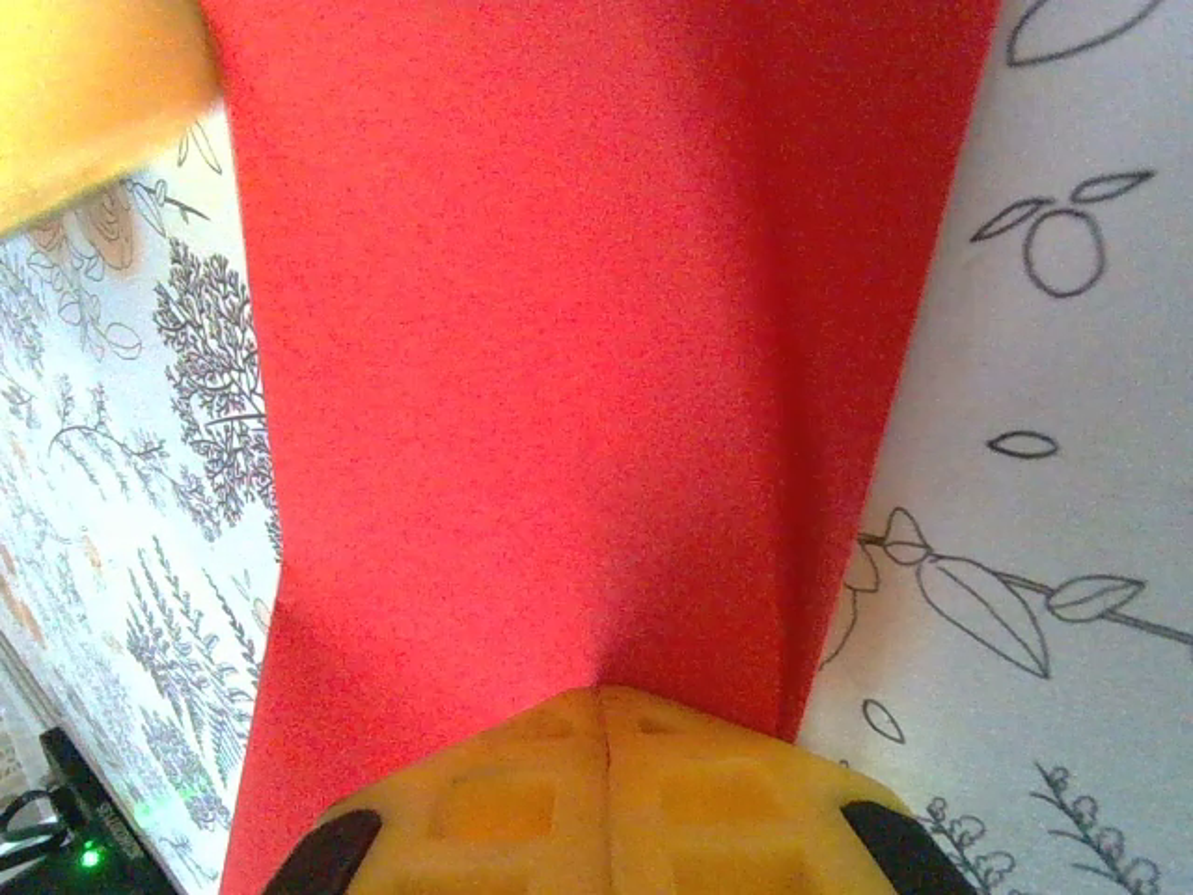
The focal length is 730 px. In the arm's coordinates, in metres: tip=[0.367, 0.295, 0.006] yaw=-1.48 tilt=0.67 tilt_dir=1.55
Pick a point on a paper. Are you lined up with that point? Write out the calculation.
Paper: pixel (1003, 679)
Going straight down, the gripper lands at: (611, 724)
Gap right in the image ≈ 0.041 m
Gap up in the image ≈ 0.027 m
Image right, in the arm's axes = (cos(yaw), sin(yaw)) = (cos(-1.48), sin(-1.48)) = (0.091, -0.996)
Image up, in the arm's axes = (-sin(yaw), cos(yaw)) = (0.996, 0.091)
Move = gap right × image right + gap up × image up = 0.041 × (0.091, -0.996) + 0.027 × (0.996, 0.091) = (0.031, -0.038) m
New position = tip + move = (0.367, 0.295) + (0.031, -0.038) = (0.398, 0.257) m
Length of the move = √(0.031² + (-0.038)²) = 0.049 m
Lined up (within 0.02 m)? 0.049 ≥ 0.02, so no
